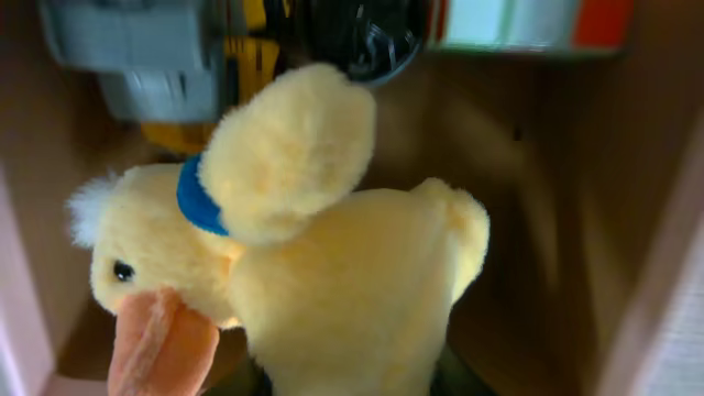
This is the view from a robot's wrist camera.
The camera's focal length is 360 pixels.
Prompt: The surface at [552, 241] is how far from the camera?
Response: The camera is 0.151 m from the surface at [552, 241].

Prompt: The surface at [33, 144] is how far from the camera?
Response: The camera is 0.103 m from the surface at [33, 144].

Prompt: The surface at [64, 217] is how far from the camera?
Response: The camera is 0.116 m from the surface at [64, 217].

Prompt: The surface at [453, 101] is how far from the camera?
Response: The camera is 0.174 m from the surface at [453, 101].

